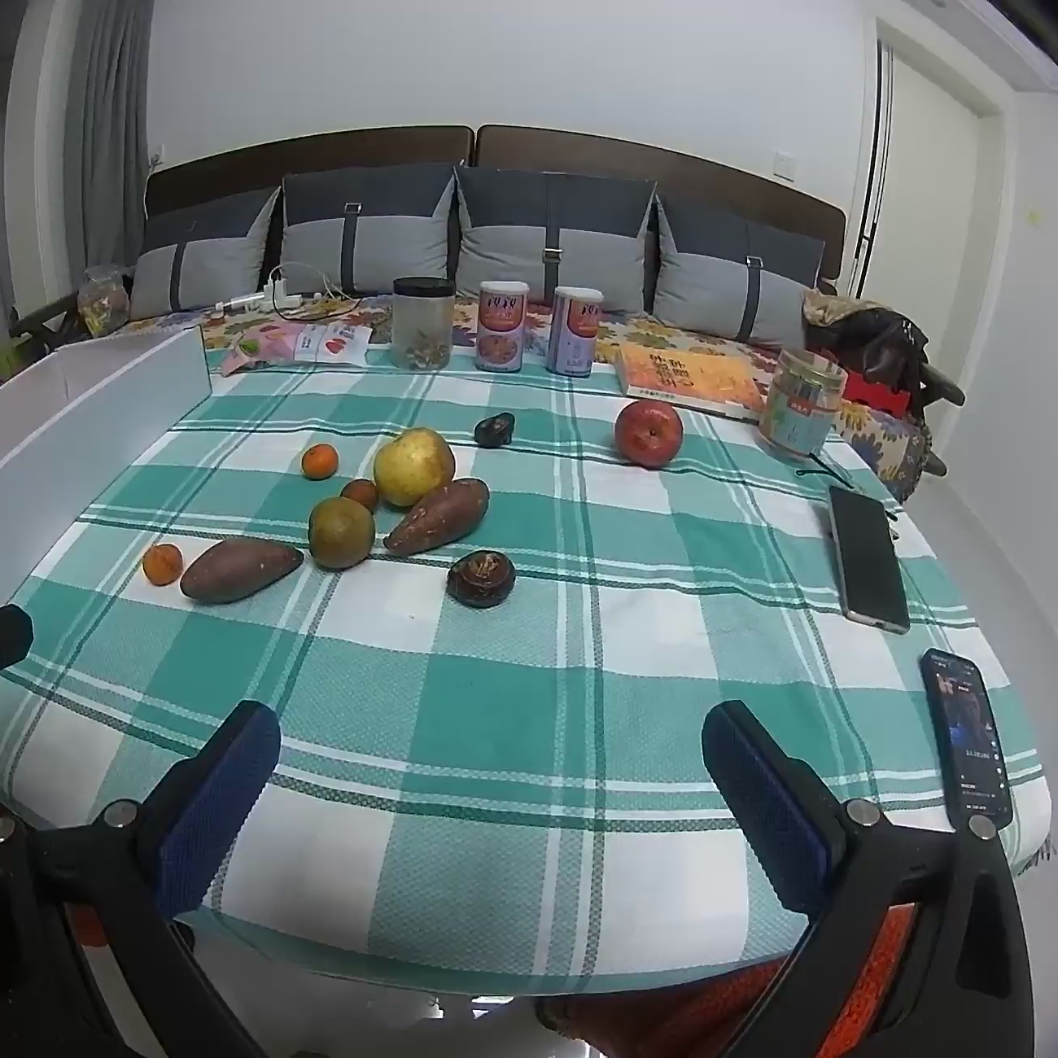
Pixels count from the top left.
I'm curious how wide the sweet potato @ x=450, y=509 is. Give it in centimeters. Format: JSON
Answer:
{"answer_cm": 3.6}
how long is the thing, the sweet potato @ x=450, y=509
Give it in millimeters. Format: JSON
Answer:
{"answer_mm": 85}
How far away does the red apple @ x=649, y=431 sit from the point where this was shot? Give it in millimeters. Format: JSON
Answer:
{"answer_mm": 444}
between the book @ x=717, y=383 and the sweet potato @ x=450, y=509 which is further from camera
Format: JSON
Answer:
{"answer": "book"}
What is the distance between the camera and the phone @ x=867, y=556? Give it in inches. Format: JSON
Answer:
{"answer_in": 14.1}
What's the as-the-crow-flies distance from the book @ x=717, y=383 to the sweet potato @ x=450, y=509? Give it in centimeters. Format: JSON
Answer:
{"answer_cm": 48.2}
